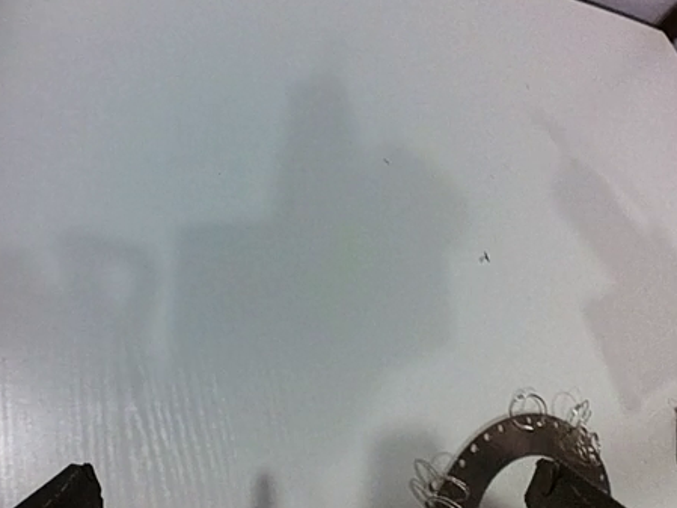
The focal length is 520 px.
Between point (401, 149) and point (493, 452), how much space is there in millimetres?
205

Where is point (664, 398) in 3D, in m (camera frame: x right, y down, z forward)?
(0.257, 0.116, 0.343)

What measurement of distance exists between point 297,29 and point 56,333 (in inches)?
10.85

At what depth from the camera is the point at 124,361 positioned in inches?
9.35

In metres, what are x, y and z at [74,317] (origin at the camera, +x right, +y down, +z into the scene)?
(-0.132, 0.033, 0.236)

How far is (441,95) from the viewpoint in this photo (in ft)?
1.26

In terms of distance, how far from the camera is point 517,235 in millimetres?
352

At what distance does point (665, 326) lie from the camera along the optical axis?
0.37 m

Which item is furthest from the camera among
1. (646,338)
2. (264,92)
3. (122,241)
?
(646,338)

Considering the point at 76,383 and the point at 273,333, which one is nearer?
the point at 76,383

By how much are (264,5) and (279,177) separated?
160 mm

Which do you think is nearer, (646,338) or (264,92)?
(264,92)

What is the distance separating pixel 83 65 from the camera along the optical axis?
295 millimetres

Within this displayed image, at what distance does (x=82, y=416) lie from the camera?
0.22 m

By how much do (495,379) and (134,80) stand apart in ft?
0.97

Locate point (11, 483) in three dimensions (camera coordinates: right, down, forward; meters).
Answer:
(-0.151, 0.111, 0.194)

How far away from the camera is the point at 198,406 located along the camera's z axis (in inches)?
9.50

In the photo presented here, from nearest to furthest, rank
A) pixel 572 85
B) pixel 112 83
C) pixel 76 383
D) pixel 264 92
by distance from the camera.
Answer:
pixel 76 383, pixel 112 83, pixel 264 92, pixel 572 85

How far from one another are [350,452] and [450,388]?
71 millimetres

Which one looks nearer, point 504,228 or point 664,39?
point 504,228

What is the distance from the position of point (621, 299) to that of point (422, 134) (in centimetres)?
20.2

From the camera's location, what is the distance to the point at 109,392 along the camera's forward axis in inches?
9.00

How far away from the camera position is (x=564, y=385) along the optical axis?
31.6 cm
